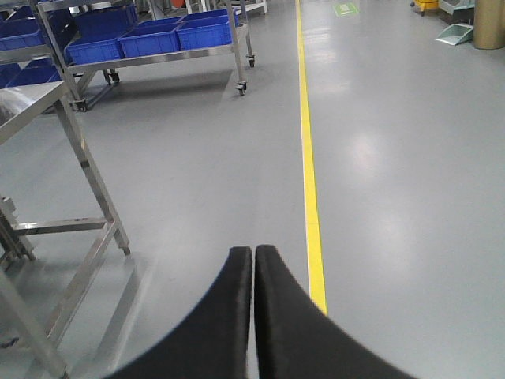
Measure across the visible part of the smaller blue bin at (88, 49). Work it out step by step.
Physical span ≈ 45.1 cm
Endpoints: (67, 52), (120, 45)
Span in pixels = √((120 − 67)² + (52 − 45)²) = 53 px
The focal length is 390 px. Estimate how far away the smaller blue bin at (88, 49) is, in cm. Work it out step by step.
Distance = focal length × physical span / span in pixels = 390 × 45.1 / 53 = 331.9 cm
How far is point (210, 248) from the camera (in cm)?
164.6
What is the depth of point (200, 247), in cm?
165.9
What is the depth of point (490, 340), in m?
1.132
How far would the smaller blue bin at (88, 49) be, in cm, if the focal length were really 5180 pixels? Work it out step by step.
Distance = focal length × physical span / span in pixels = 5180 × 45.1 / 53 = 4407.9 cm
